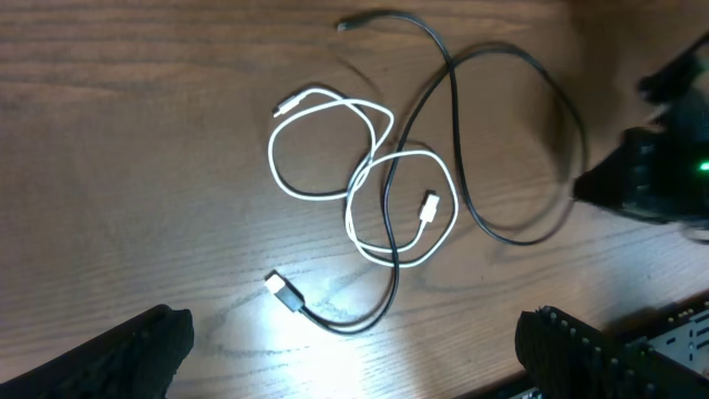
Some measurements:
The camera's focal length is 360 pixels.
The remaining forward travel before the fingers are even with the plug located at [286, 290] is 186mm.
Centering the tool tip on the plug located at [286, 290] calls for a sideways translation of 64mm to the left.
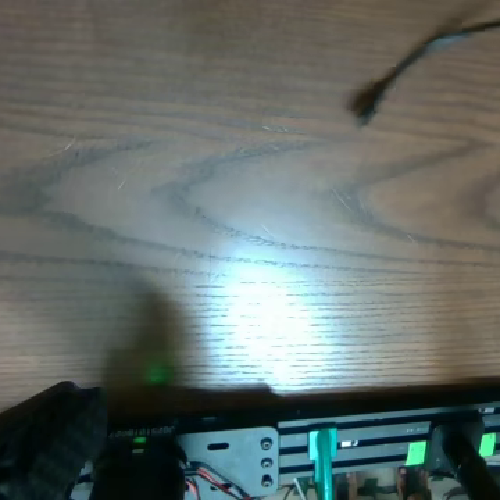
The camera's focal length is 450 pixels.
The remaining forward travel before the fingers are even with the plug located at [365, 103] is 228mm.
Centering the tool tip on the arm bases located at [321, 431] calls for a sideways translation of 9mm to the right.
